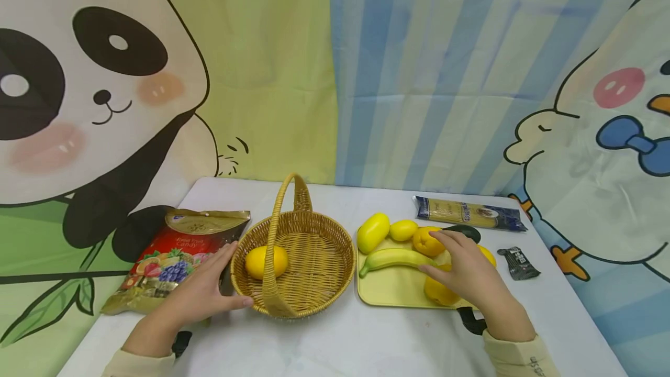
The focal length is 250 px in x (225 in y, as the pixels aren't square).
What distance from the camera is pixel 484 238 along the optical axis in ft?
2.115

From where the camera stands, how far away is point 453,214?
26.89 inches

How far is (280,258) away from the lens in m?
0.515

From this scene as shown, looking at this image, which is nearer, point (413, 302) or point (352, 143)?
point (413, 302)

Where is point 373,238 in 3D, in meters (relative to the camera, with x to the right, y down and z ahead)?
(0.087, 0.132, 0.593)

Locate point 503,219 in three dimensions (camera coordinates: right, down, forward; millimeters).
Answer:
(451, 91, 668)

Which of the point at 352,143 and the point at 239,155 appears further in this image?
the point at 239,155

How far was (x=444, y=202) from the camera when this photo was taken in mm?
713

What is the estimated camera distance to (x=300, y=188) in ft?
1.675

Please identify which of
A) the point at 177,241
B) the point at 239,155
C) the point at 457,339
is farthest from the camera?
the point at 239,155

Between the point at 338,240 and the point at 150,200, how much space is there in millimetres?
461

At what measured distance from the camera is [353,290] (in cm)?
53.2

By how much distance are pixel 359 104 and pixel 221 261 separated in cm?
45.3

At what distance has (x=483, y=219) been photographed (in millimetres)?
670

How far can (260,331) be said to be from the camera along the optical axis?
0.473 m

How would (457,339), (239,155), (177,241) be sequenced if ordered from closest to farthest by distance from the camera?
(457,339)
(177,241)
(239,155)

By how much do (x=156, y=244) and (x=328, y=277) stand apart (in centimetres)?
39.5

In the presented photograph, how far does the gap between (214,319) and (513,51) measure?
0.848 m

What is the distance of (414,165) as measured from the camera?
0.708 m

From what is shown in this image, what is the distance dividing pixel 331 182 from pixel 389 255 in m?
0.314

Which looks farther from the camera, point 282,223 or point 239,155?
point 239,155

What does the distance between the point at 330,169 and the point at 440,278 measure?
0.429m

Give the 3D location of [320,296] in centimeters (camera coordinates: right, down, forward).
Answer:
(-3.7, 25.0, 51.6)
